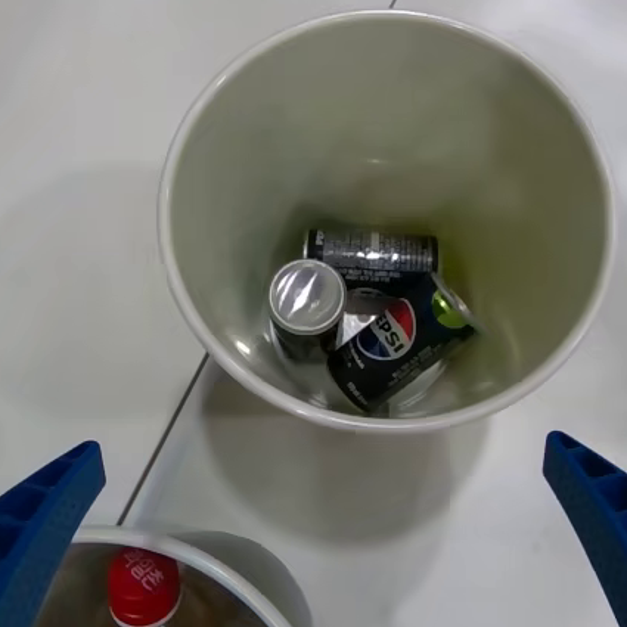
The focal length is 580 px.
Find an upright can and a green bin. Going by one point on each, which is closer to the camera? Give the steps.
Upright can: at (306, 295), depth ≈ 36.3 cm
Green bin: at (199, 133), depth ≈ 28.0 cm
Comparison: 28.0 < 36.3
Answer: green bin
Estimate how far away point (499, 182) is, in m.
0.350
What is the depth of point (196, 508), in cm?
43.7
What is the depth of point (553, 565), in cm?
42.2
